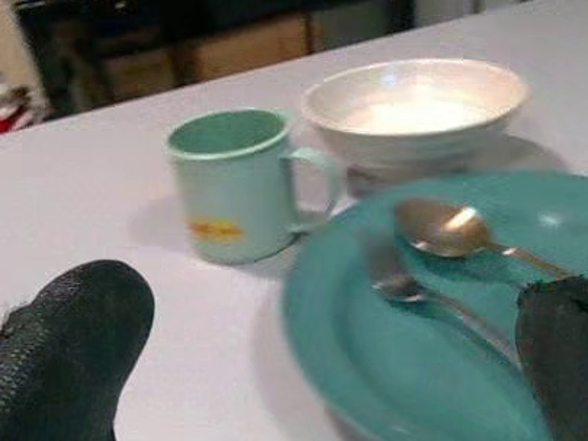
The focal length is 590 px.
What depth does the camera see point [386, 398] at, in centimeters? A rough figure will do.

24

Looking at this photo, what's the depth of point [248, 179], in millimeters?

334

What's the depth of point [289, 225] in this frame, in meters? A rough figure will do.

0.37

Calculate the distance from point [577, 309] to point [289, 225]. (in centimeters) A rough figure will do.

29

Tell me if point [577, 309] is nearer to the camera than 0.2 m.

Yes

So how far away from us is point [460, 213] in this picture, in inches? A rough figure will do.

13

